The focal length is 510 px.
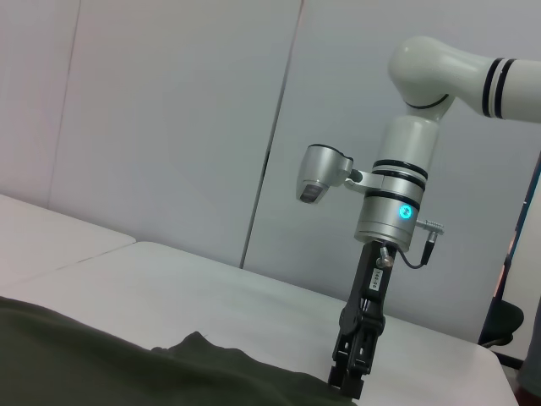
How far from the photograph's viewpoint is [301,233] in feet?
2.689

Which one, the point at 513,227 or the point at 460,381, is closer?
the point at 460,381

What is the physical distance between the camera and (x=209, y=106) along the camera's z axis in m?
0.828

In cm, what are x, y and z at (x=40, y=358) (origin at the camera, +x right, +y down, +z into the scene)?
(-19.4, 13.1, 44.9)

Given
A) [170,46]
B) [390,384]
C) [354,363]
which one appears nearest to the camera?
[354,363]

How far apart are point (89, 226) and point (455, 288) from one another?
0.603 m

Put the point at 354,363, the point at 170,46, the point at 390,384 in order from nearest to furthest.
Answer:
the point at 354,363
the point at 390,384
the point at 170,46

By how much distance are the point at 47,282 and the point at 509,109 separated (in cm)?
53.8

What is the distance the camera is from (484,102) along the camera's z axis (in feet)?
1.588

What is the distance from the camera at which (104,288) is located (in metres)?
0.646

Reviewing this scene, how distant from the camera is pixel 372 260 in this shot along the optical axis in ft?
1.618

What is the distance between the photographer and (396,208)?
0.499 meters

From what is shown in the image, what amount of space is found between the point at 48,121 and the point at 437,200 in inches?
25.96

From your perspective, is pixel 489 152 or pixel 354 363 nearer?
pixel 354 363

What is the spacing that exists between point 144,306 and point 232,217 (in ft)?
0.868

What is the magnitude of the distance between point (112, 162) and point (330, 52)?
40.9 centimetres

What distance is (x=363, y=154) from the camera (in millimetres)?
780

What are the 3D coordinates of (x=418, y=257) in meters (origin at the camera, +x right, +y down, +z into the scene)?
(0.231, 0.078, 0.781)

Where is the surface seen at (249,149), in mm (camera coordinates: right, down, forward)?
(-24, -91, 822)

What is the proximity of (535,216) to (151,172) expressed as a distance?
1.848 m

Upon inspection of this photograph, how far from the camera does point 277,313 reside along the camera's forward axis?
2.265ft

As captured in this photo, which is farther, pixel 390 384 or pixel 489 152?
pixel 489 152

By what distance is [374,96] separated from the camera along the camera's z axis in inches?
30.05
